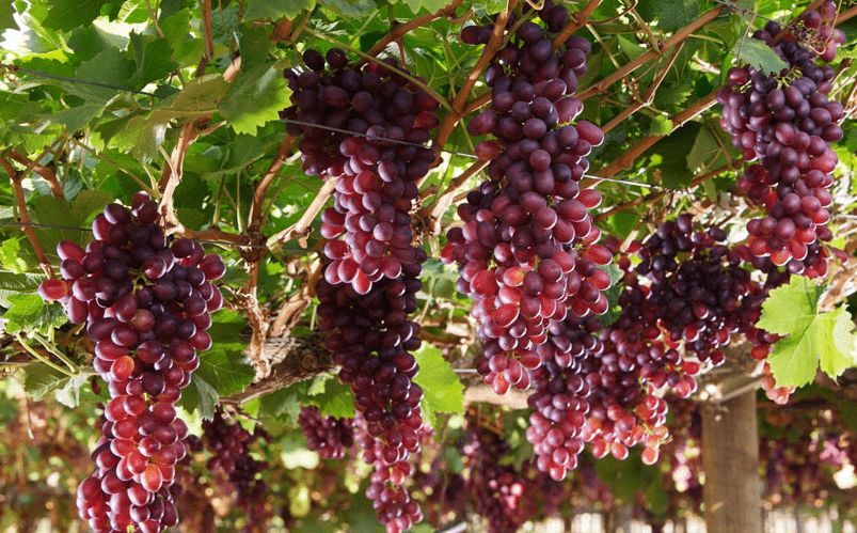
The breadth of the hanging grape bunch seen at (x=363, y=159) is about 4.5 inches.
